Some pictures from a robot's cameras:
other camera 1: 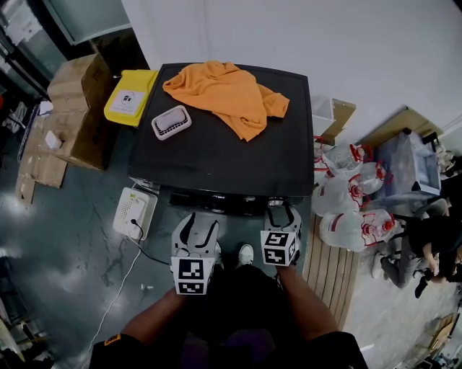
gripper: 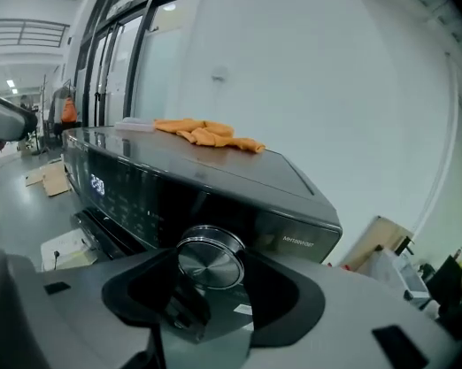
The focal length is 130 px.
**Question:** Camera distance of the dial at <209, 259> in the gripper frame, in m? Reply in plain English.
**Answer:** About 0.098m from the camera.

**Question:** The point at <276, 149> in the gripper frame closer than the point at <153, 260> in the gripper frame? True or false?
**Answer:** False.

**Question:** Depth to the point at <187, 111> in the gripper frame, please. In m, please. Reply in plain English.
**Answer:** I'd estimate 0.849m.

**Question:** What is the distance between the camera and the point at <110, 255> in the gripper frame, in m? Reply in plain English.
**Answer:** I'd estimate 0.144m.

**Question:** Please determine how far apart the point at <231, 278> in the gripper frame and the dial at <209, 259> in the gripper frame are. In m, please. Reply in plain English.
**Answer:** Just about 0.027m.

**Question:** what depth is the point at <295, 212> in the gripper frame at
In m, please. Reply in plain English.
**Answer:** 0.102m from the camera.

